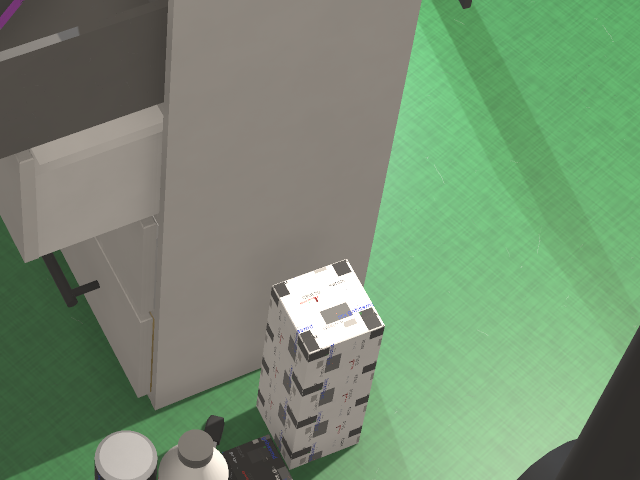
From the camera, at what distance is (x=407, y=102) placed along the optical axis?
6.910 feet

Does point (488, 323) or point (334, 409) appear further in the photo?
point (488, 323)

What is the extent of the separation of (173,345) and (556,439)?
382 millimetres

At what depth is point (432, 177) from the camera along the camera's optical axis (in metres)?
2.055

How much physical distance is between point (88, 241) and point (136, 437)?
21.5cm

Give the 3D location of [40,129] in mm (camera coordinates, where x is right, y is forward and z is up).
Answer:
(-204, 1463, 81)

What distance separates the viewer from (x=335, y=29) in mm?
1515

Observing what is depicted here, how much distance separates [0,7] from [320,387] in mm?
450

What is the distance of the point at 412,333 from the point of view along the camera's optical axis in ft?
6.391

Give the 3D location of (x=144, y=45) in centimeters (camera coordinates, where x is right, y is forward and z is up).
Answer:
(-12.6, 144.2, 14.0)

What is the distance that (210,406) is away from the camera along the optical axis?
1.883m

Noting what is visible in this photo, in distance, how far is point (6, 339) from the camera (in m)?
1.903

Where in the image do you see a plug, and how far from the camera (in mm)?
(215,428), 1860 mm

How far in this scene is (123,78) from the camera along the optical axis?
1.462 meters

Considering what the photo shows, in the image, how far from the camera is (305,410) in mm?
1764

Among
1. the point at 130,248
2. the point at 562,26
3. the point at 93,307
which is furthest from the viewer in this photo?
the point at 562,26

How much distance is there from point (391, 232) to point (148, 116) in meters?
0.406
